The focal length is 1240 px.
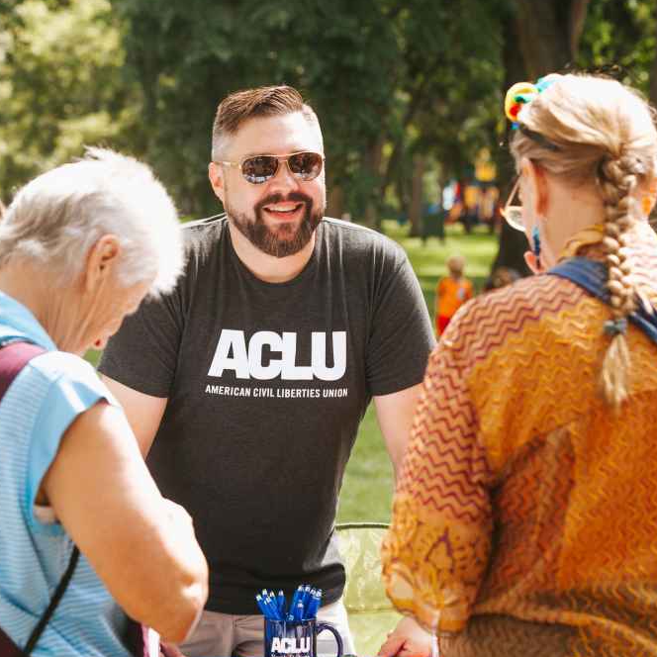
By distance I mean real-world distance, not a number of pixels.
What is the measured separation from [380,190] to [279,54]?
11.9 feet

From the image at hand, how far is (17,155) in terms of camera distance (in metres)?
48.4

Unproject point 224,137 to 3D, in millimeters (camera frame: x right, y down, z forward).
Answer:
(-285, -524, 3378)

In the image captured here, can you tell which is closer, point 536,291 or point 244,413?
point 536,291

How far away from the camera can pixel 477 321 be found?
1.91 m

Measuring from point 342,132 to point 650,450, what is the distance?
687 inches

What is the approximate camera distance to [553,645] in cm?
188

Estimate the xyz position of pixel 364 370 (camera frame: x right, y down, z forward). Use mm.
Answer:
(95, 110, 3244)

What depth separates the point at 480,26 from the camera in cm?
2046

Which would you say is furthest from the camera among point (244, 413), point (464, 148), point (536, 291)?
point (464, 148)

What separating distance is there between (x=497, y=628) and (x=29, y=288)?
0.92 m

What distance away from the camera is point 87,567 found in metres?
1.96

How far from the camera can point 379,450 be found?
11.5m

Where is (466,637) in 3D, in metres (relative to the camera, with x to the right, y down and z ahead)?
(0.22, 0.49, 1.96)

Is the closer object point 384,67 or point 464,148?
point 384,67

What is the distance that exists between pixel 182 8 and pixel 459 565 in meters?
17.5

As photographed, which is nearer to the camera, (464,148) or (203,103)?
(203,103)

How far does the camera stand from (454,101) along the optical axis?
30206 mm

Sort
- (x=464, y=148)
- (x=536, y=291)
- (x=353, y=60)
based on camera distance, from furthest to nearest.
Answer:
(x=464, y=148) → (x=353, y=60) → (x=536, y=291)

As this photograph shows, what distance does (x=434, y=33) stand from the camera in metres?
20.9

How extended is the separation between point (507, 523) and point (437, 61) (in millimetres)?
24052

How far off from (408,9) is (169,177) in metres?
4.94

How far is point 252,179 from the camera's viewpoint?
329 centimetres
